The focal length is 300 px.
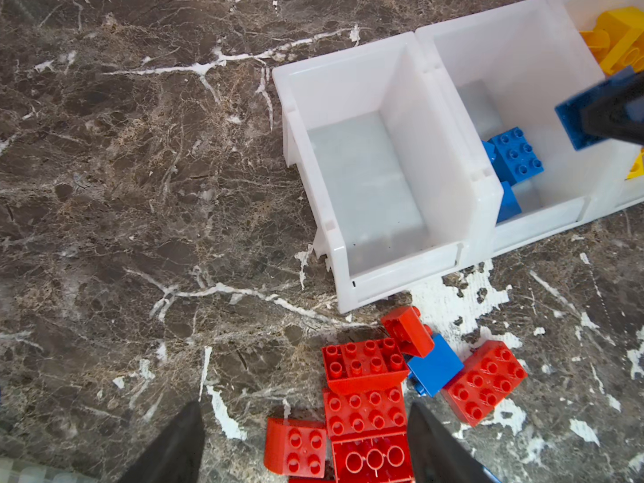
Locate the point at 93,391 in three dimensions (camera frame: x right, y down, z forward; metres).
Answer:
(-0.189, 0.116, 0.232)

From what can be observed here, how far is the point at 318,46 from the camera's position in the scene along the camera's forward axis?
333 millimetres

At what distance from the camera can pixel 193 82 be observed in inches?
12.11

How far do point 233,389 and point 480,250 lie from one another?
23.0cm

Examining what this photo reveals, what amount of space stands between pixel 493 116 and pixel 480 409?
269 millimetres

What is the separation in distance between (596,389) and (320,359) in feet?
0.810

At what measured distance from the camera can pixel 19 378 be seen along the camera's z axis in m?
0.228

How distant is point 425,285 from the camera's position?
0.283 m

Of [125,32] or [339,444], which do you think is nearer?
[339,444]

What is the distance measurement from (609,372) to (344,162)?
300 millimetres

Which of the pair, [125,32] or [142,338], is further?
[125,32]

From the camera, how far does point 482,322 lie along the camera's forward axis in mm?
280

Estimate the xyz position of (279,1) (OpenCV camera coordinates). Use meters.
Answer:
(-0.050, -0.256, 0.343)

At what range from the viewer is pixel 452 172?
236 mm

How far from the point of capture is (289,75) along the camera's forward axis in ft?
0.747

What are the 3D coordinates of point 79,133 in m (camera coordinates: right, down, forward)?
(-0.240, -0.099, 0.282)

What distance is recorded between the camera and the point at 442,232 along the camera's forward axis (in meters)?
0.272

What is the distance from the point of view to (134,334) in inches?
9.66

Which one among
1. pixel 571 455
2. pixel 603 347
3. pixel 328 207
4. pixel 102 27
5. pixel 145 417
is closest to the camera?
pixel 328 207

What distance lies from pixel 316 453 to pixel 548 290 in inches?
9.91

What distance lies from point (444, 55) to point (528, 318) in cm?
23.6

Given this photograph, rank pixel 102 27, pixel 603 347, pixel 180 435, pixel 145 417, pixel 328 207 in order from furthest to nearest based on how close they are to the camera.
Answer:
1. pixel 102 27
2. pixel 603 347
3. pixel 145 417
4. pixel 328 207
5. pixel 180 435
